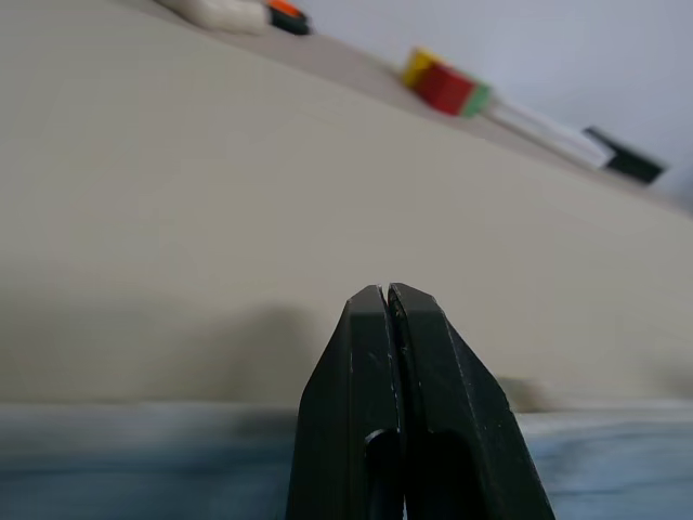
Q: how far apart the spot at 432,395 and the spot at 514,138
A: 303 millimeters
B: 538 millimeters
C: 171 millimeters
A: B
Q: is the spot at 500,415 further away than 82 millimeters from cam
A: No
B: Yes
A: A
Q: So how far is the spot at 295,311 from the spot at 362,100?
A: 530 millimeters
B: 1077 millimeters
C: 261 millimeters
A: C
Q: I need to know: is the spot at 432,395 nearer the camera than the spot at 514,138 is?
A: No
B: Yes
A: B
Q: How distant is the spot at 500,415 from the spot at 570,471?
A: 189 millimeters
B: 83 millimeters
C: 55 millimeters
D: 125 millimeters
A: C
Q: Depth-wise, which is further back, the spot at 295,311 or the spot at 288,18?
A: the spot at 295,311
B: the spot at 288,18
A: B
